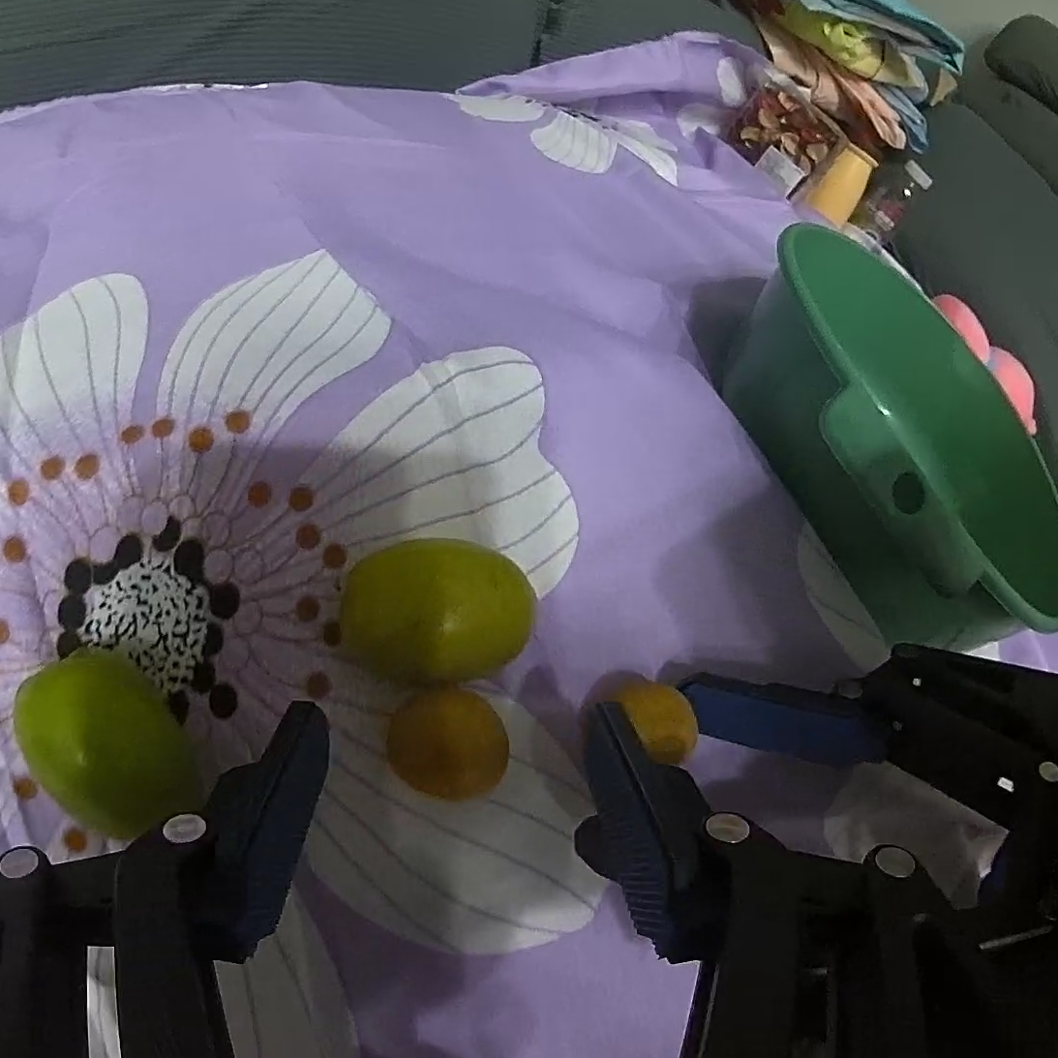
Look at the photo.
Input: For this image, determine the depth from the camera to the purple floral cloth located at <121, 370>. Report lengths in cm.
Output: 13.3 cm
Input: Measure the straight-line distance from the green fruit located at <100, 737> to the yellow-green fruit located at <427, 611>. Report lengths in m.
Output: 0.072 m
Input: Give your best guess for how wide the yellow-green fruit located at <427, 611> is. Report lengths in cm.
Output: 4.4 cm
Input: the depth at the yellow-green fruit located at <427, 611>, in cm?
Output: 12.5 cm
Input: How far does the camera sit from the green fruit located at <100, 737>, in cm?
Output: 9.3 cm
